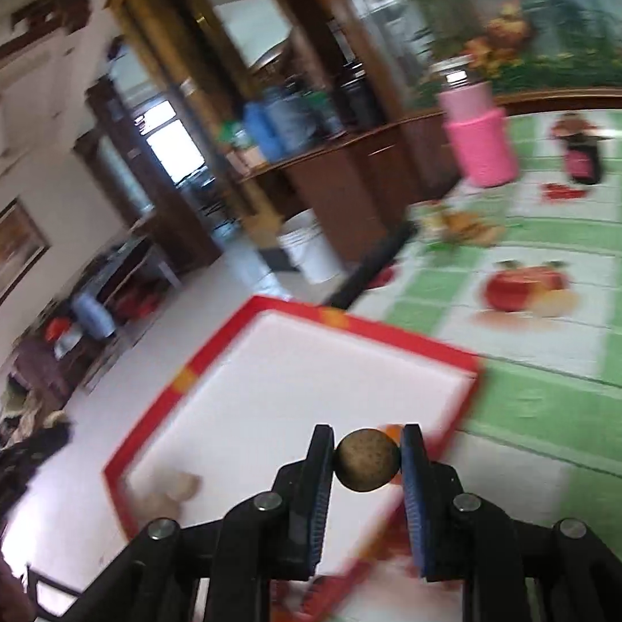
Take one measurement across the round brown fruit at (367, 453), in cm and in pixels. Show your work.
True span ~ 2.2 cm
Opposite edges: (367, 428), (367, 492)
Span in the image = 492 - 428 = 64 px
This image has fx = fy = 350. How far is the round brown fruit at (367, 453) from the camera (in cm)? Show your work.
Depth = focal length * true span / span in the image = 350 * 2.2 / 64 = 12.0 cm
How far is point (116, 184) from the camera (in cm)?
331.8
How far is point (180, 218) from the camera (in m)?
3.092
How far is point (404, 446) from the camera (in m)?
0.109
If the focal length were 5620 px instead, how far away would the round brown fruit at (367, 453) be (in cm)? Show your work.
Depth = focal length * true span / span in the image = 5620 * 2.2 / 64 = 193.2 cm
